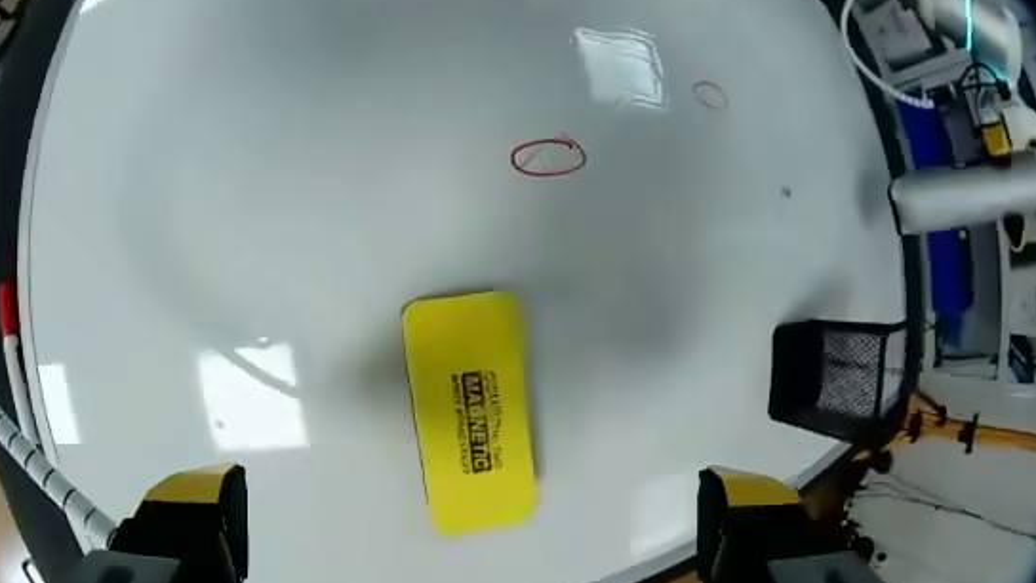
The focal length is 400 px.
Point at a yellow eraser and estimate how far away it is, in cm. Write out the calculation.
Location: (465, 340)
Endpoints: (415, 420), (528, 406)
Apparent span = √((528 − 415)² + (420 − 406)²) = 114 px
True span ≈ 4.8 cm
Depth = focal length × true span / apparent span = 400 × 4.8 / 114 = 16.8 cm
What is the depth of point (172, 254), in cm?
16.3
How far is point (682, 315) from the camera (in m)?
0.21
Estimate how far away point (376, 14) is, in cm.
18.2
